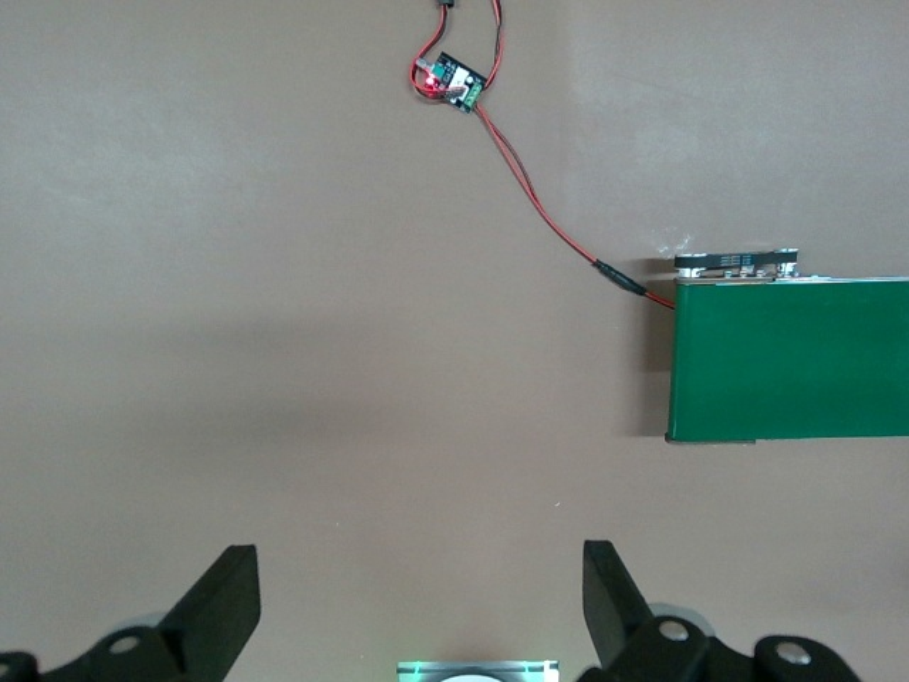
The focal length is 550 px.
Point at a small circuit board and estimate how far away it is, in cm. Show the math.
Position in the image: (456, 77)
Edge pixels: (430, 68), (478, 96)
Size in pixels = √((478 − 430)² + (96 − 68)²) = 56 px
True size ≈ 5.1 cm
Distance from the camera = focal length × true size ÷ size in pixels = 550 × 5.1 ÷ 56 = 50.1 cm
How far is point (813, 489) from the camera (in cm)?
60.5
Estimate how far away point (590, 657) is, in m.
0.663
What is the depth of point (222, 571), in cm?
13.1
